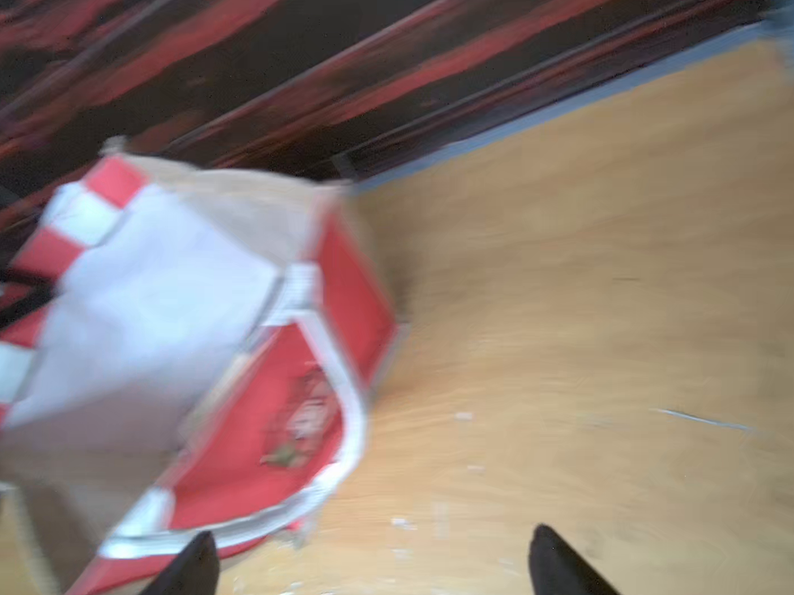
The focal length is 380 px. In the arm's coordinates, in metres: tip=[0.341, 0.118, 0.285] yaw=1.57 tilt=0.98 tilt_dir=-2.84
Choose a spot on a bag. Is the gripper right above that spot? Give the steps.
Bag: at (145, 326)
Where the gripper would land: (495, 540)
Offset right in the image ≈ -0.245 m
Offset up in the image ≈ 0.153 m
Image right, in the arm's axes = (cos(yaw), sin(yaw)) = (cos(1.57), sin(1.57)) = (0.001, 1.000)
Image up, in the arm's axes = (-sin(yaw), cos(yaw)) = (-1.000, 0.001)
Move = offset right * image right + offset up * image up = -0.245 * (0.001, 1.000) + 0.153 * (-1.000, 0.001) = (-0.153, -0.245) m
Goal = tip + move = (0.341, 0.118) + (-0.153, -0.245) = (0.188, -0.127) m
Distance to move = sqrt((-0.153)^2 + (-0.245)^2) = 0.289 m
Lined up (within 0.02 m)? 0.289 >= 0.02, so no
